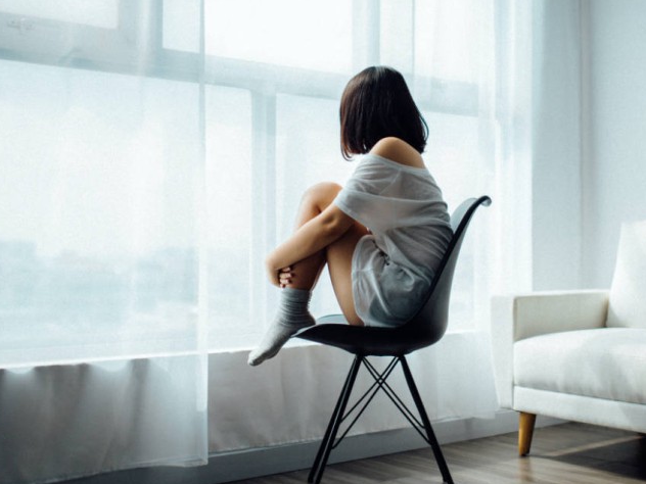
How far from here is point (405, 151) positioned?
202cm

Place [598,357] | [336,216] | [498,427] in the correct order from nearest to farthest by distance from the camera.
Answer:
[336,216], [598,357], [498,427]

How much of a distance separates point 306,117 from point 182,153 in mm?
531

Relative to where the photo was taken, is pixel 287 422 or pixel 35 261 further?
pixel 287 422

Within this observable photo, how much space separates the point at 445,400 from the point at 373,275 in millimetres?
1222

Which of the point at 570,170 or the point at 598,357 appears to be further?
the point at 570,170

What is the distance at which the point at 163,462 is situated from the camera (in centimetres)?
236

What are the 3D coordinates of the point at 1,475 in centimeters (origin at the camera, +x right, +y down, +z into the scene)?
(-84, 61, 216)

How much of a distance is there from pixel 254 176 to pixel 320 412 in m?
0.83

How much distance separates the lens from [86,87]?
2.30m

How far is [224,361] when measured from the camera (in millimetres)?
2542

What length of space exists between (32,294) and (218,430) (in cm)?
71

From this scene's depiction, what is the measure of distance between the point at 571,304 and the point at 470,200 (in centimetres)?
104

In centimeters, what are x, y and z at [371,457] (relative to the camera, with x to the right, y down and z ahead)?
(17, 77, 284)

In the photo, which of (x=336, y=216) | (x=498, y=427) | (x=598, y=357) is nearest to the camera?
(x=336, y=216)

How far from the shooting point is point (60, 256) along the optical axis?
2257mm

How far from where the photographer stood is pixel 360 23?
114 inches

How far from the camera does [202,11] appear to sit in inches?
96.9

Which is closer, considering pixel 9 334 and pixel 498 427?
pixel 9 334

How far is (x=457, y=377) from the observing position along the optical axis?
10.0 ft

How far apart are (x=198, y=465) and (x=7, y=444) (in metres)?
0.53

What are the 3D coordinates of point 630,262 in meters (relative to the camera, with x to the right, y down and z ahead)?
(1.20, 0.08, 3.00)

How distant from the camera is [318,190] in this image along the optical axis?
211 cm
